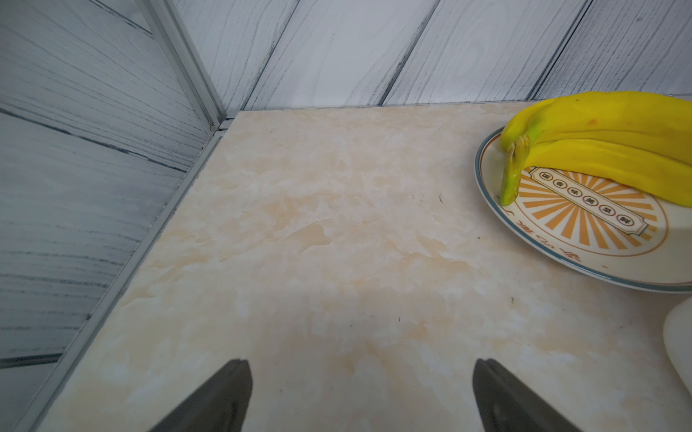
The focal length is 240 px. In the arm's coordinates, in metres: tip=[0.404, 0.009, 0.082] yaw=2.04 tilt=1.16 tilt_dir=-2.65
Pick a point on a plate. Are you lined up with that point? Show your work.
Plate: pixel (562, 238)
Going straight down, the gripper lands at: (357, 391)
Error right in the picture ≈ 0.170 m
Error up in the picture ≈ 0.097 m
Picture right, in the arm's axes = (cos(yaw), sin(yaw)) = (cos(2.04), sin(2.04)) = (-0.452, 0.892)
Picture up, in the arm's axes = (-sin(yaw), cos(yaw)) = (-0.892, -0.452)
Move = error right × picture right + error up × picture up = 0.170 × (-0.452, 0.892) + 0.097 × (-0.892, -0.452) = (-0.163, 0.108) m
Goal = tip + move = (0.404, 0.009) + (-0.163, 0.108) = (0.241, 0.117) m
Length of the move = √((-0.163)² + 0.108²) = 0.196 m
Lined up (within 0.02 m)? 0.196 ≥ 0.02, so no
